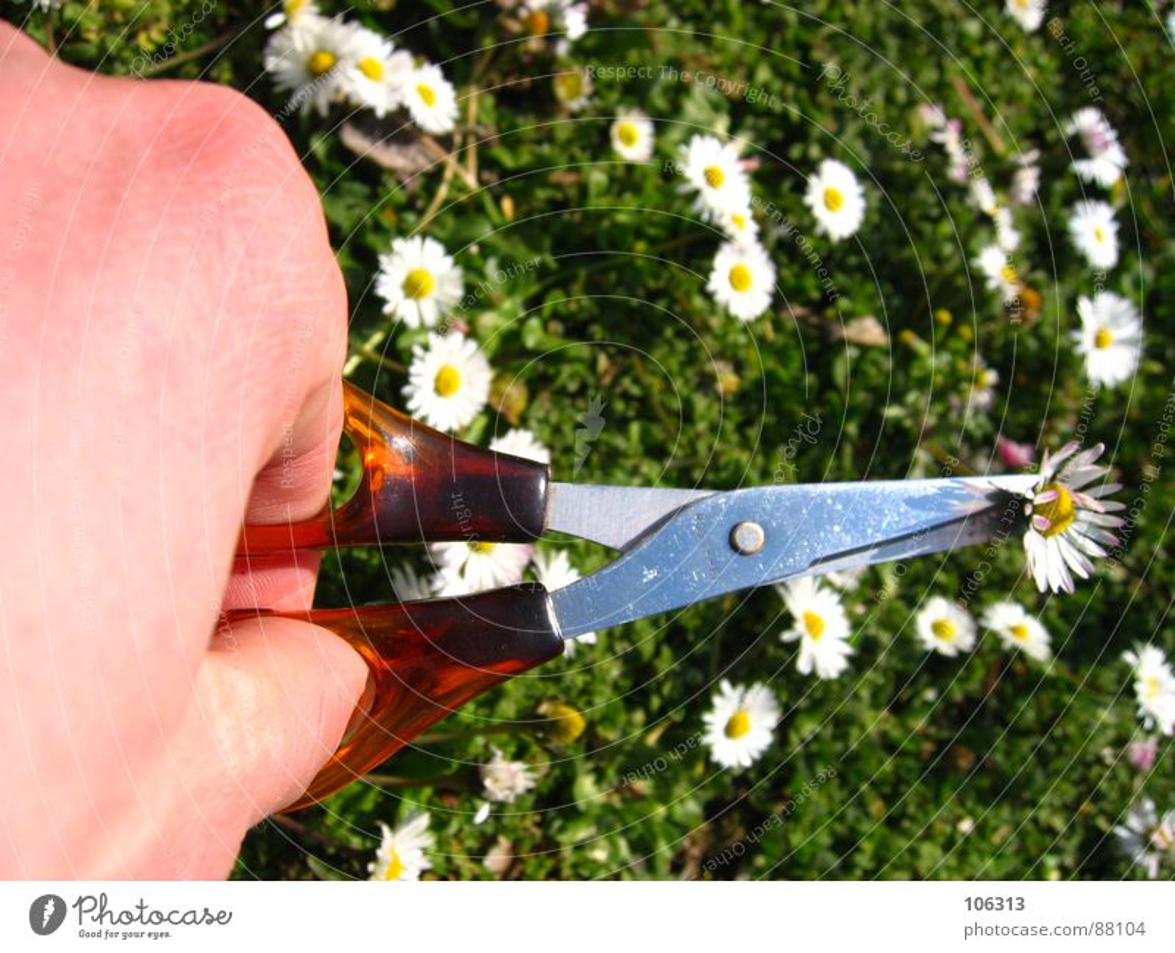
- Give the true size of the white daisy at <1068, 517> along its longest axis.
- It's about 25 mm long.
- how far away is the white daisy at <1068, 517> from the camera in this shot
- 288 mm, roughly.
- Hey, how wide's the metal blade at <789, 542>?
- Best guess: 14 mm.
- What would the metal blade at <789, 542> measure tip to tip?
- It's about 76 mm long.
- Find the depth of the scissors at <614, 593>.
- Around 266 mm.
